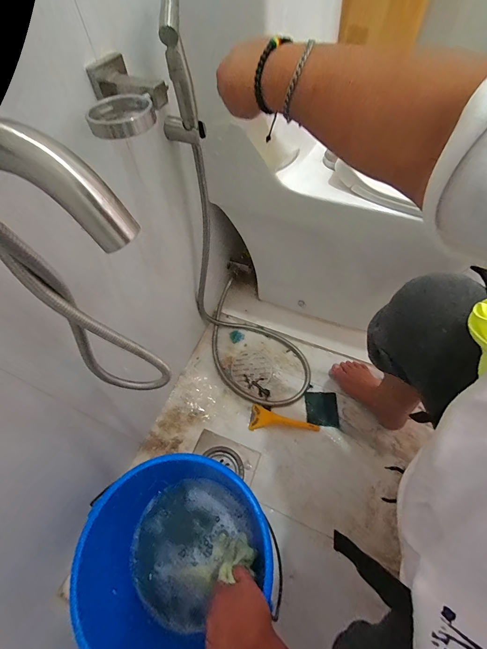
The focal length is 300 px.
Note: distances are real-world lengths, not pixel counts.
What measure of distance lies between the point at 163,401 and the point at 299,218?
0.542 meters

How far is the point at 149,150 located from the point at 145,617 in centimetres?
68.1

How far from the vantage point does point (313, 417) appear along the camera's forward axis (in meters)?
0.738

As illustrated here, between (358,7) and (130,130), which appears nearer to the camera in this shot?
(130,130)

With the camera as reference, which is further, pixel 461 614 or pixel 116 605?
pixel 116 605

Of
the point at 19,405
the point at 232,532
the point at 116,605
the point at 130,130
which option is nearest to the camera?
the point at 130,130

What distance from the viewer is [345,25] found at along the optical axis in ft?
2.324

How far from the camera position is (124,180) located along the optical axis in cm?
42.1

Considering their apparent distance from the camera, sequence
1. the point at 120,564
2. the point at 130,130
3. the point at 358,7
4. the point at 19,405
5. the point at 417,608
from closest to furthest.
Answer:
the point at 417,608
the point at 130,130
the point at 19,405
the point at 120,564
the point at 358,7

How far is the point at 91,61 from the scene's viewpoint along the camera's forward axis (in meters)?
0.322

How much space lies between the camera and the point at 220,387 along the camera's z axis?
2.549 feet

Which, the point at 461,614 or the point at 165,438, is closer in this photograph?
the point at 461,614

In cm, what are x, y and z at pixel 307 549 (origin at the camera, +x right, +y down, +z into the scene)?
(12.7, 44.6, 60.1)

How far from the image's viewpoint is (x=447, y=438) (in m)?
0.226

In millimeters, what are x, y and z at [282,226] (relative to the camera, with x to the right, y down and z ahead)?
(81, -202, 629)

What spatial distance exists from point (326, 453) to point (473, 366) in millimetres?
417

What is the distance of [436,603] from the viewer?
192 mm

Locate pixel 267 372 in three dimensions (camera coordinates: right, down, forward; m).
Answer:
(0.062, 0.125, 0.799)

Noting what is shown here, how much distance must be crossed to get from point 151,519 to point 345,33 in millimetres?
1140

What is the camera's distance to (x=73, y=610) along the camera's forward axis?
0.379 meters

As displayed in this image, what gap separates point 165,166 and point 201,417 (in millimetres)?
547

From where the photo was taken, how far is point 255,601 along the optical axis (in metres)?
0.365

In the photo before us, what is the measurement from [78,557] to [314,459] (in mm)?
479
